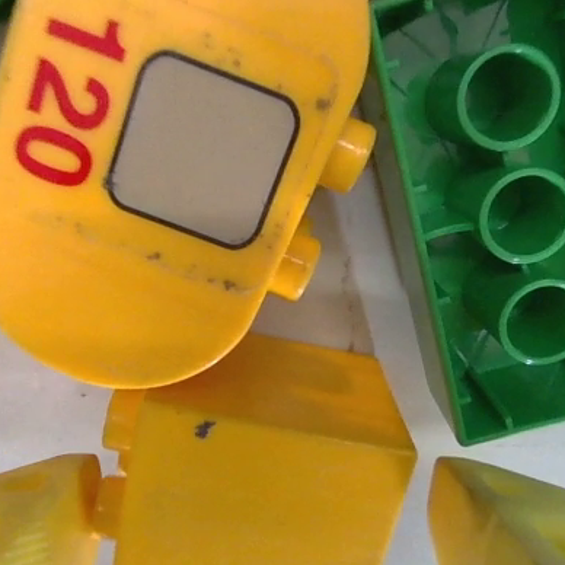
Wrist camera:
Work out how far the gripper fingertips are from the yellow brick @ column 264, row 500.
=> 1.5 centimetres
